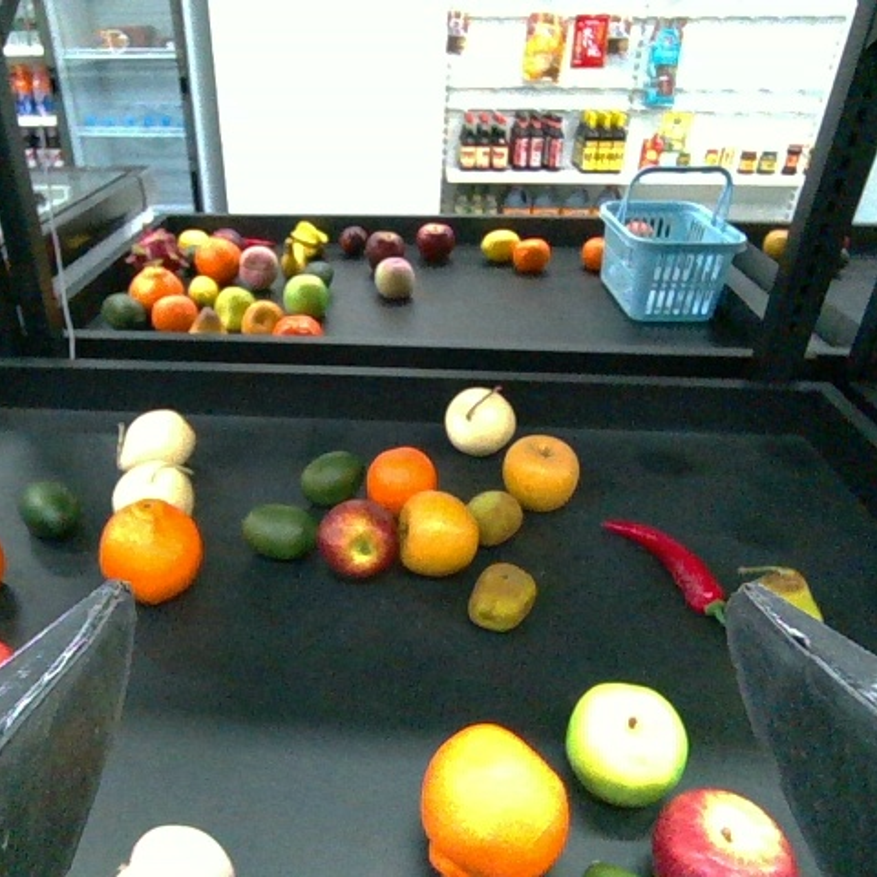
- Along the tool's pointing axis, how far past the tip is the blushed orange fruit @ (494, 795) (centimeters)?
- 21.1 cm
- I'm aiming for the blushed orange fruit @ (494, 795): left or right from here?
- Right
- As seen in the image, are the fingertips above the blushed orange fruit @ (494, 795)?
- Yes
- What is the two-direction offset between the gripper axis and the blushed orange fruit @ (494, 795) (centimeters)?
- Right by 7.2 cm, then down by 35.1 cm
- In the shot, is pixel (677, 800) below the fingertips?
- Yes
